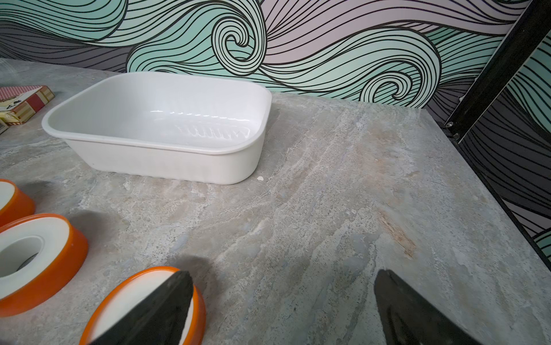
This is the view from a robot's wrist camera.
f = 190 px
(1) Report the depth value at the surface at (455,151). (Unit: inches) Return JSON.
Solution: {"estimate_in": 12.9}
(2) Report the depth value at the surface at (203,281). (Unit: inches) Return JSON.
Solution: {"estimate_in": 6.6}
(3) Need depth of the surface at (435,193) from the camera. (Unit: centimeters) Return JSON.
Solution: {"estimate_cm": 26.1}
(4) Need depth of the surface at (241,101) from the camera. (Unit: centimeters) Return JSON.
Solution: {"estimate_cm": 33.0}
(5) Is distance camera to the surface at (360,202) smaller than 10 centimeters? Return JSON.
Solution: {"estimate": false}
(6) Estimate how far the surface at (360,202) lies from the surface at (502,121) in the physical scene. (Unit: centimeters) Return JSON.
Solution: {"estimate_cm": 33.2}
